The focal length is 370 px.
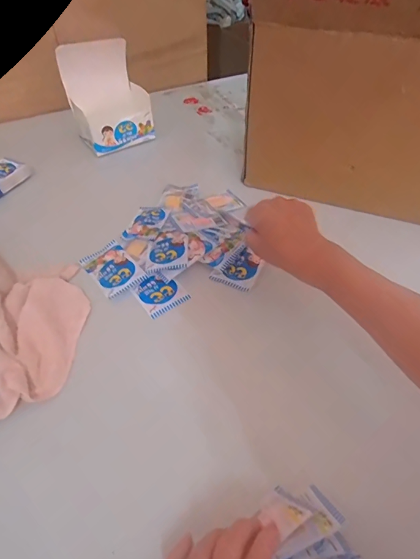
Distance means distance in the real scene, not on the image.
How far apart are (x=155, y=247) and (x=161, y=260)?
0.03m

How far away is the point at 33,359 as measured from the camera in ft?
1.45

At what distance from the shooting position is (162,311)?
0.50m

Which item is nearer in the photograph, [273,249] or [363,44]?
[273,249]

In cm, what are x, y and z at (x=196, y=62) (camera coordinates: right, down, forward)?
(-3.7, -60.4, 102.8)

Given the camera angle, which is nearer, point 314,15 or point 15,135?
point 314,15

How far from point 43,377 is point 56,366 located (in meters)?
0.02

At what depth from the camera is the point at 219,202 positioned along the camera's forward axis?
65.6cm

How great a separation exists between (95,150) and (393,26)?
1.801ft

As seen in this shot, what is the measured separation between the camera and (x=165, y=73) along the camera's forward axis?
1020 millimetres

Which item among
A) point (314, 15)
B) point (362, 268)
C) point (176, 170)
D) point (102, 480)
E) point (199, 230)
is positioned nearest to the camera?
point (362, 268)

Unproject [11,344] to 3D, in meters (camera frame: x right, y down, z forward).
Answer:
(-0.235, 0.077, 0.439)

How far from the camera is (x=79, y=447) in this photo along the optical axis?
41.6cm

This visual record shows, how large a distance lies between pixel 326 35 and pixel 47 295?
50.2 centimetres

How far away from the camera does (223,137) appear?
2.701 ft

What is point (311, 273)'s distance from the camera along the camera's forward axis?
379mm

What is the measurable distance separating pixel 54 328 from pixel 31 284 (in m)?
0.08

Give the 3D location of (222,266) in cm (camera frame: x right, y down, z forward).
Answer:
(1.8, -1.8, 53.9)

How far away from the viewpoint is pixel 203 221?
61.1 centimetres

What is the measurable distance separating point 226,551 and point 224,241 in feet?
1.26

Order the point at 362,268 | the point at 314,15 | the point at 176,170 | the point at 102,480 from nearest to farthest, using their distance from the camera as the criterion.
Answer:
the point at 362,268, the point at 102,480, the point at 314,15, the point at 176,170

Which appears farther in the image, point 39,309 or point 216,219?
point 216,219

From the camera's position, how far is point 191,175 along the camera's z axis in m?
0.77
